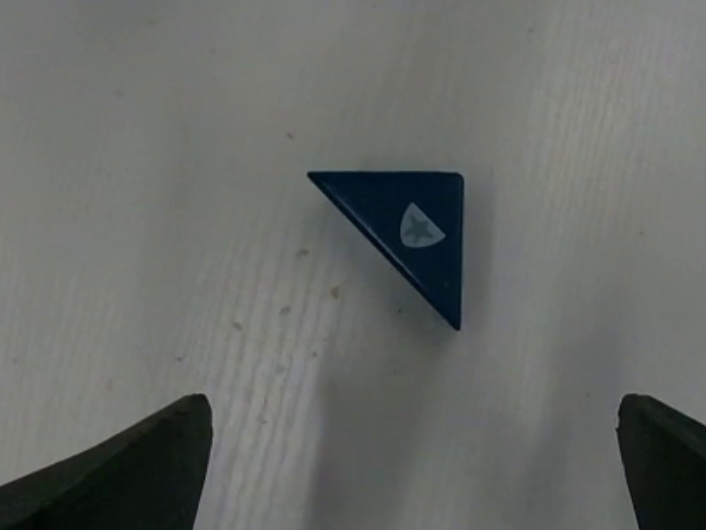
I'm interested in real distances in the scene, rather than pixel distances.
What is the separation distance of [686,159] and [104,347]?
0.588 feet

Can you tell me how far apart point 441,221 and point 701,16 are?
0.101 metres

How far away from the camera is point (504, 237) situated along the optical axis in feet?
0.634

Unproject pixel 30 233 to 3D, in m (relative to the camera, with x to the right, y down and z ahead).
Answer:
(-0.098, -0.009, 0.218)

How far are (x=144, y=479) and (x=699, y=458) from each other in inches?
3.50

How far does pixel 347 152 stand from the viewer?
0.667 feet

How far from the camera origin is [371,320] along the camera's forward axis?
198mm

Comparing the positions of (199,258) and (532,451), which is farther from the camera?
(199,258)

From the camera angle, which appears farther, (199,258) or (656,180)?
(199,258)

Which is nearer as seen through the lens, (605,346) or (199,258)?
(605,346)

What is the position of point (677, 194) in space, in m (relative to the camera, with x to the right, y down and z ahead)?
(0.092, -0.020, 0.186)

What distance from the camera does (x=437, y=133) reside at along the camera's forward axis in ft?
0.654

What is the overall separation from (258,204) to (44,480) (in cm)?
11.9

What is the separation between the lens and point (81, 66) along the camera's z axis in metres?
0.220

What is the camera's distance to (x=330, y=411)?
19.7cm

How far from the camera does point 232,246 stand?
20.7 centimetres

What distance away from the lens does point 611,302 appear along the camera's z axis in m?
0.186

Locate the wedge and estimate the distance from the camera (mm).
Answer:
(411,227), 172 mm
